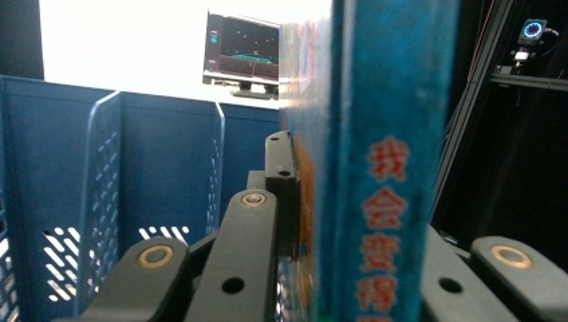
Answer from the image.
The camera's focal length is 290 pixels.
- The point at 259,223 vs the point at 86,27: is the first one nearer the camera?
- yes
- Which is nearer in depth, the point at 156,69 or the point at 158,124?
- the point at 158,124
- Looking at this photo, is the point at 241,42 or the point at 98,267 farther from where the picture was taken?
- the point at 241,42
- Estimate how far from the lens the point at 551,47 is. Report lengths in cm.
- 112.3 cm
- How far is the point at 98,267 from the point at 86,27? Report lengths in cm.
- 137.7 cm
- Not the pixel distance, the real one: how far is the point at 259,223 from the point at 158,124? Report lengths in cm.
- 23.0 cm
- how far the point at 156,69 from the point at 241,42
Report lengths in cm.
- 49.7 cm
